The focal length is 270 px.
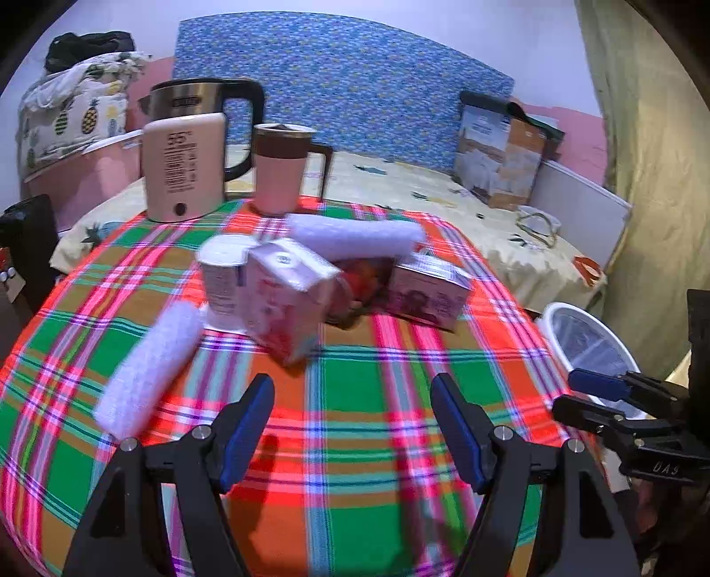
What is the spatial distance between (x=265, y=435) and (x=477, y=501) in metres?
0.138

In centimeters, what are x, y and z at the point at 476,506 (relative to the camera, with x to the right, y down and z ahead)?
(7.7, 12.3, 12.2)

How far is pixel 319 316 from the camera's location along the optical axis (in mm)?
177

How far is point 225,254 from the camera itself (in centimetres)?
17.7

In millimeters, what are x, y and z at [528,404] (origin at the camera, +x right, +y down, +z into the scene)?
(155, 85, 192)

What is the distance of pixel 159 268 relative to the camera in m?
0.238

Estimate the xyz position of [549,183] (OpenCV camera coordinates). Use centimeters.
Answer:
(105.7, -65.4, 107.1)

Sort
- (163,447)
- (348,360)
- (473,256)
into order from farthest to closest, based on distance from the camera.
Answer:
(473,256)
(348,360)
(163,447)

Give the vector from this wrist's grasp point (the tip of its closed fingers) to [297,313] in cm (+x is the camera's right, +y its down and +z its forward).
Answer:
(-3.0, -3.1, 2.4)

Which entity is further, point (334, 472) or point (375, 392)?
point (375, 392)

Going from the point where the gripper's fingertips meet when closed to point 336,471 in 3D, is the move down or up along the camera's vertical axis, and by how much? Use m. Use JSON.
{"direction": "down", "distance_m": 0.058}

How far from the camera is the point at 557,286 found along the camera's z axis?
72.3cm

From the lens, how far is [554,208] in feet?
3.481

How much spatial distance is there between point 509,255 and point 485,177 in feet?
2.389

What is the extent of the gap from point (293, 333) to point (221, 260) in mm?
73

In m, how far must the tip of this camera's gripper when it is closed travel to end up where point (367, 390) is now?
0.059

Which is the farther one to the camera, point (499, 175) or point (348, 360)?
point (499, 175)

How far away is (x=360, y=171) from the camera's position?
1.101 metres

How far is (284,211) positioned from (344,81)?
1.192 metres

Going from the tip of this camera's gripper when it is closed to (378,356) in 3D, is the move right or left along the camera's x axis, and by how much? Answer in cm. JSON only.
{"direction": "right", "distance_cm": 2.1}

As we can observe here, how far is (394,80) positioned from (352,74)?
22.7 centimetres

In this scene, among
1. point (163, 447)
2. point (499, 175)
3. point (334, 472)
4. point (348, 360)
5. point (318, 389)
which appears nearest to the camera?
point (163, 447)

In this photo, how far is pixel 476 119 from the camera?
106.7 cm

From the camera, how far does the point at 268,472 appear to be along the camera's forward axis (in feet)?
0.412

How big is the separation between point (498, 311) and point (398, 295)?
14.0 cm

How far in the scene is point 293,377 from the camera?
0.591 ft

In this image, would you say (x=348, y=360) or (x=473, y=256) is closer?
(x=348, y=360)
